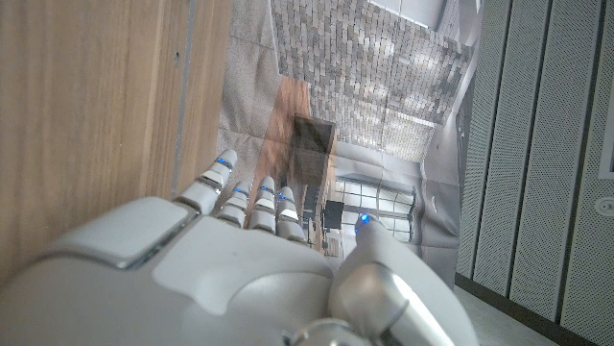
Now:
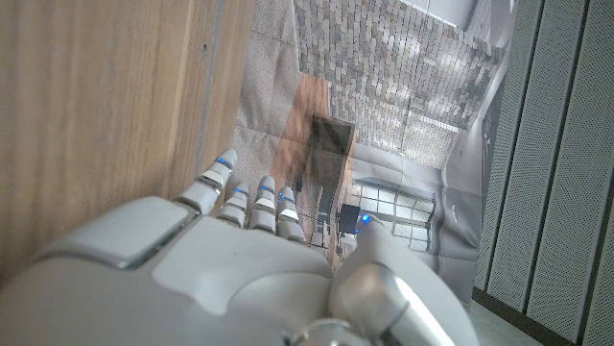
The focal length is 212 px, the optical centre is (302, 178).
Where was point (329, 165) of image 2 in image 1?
[312, 164]
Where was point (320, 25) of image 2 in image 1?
[298, 29]
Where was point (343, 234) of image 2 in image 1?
[329, 230]
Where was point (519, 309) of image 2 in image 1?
[503, 294]
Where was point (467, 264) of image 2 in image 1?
[449, 252]
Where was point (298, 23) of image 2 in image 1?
[276, 27]
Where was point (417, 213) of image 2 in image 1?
[399, 206]
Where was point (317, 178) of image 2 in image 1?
[301, 176]
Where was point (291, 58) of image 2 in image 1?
[270, 61]
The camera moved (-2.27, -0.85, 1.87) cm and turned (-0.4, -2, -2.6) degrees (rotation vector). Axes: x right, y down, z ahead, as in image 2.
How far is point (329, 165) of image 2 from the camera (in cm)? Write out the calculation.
Match in image 1: (312, 164)
Lens distortion: small
Without the rotation = (312, 164) rotated by (0.4, 2, 2.6) degrees = (320, 163)
Parallax in x = 320 - 329 = -9 px, too small to triangulate
Depth by eye ≈ 58.8 cm
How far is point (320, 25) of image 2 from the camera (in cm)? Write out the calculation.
Match in image 1: (298, 29)
Lens distortion: small, but non-square pixels can throw off triangulation
Depth by eye ≈ 57.1 cm
